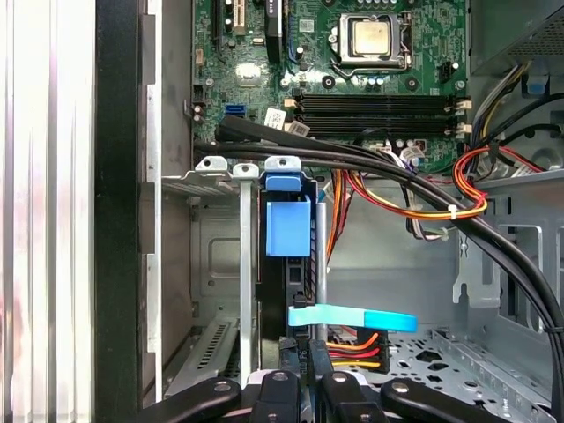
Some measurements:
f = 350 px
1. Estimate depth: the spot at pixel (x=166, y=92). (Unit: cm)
24.3
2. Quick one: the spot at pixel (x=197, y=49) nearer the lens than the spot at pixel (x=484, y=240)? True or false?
false
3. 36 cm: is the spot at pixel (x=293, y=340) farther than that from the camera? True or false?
false
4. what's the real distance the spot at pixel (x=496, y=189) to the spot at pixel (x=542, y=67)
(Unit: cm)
13.1
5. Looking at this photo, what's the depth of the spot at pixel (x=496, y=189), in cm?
27.1
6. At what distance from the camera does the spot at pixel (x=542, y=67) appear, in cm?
30.5
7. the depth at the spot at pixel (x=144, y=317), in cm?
15.4
